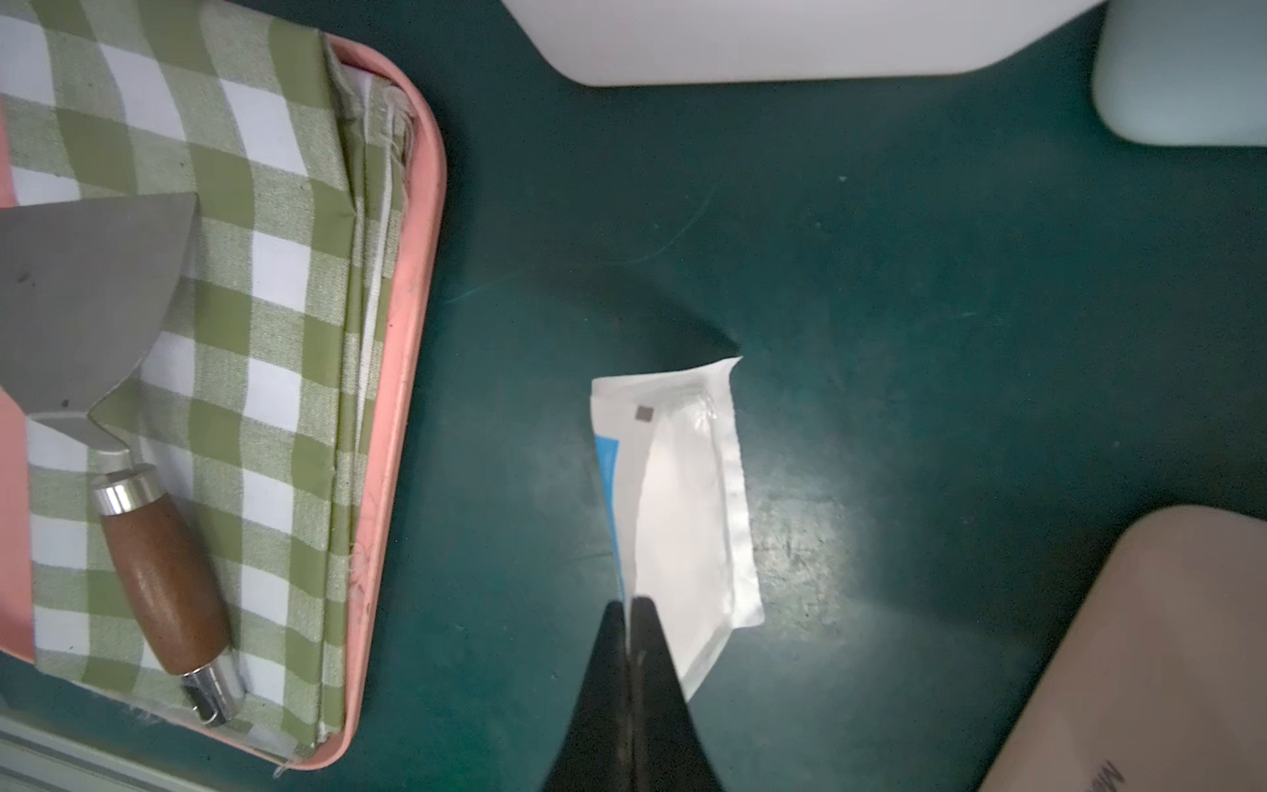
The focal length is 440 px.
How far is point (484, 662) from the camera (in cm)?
20.7
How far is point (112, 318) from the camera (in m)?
0.16
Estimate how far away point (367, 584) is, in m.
0.19
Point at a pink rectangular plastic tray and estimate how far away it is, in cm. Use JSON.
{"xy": [424, 179], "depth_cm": 15.4}
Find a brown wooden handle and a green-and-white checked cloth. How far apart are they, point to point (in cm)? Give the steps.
Brown wooden handle: pixel (156, 551), depth: about 18.4 cm
Green-and-white checked cloth: pixel (156, 94), depth: about 15.3 cm
Difference in the image plane: about 16.3 cm
Depth difference = 18.4 - 15.3 = 3.1 cm
Distance = sqrt(difference in the image plane^2 + depth difference^2) = sqrt(16.3^2 + 3.1^2) = 16.6 cm
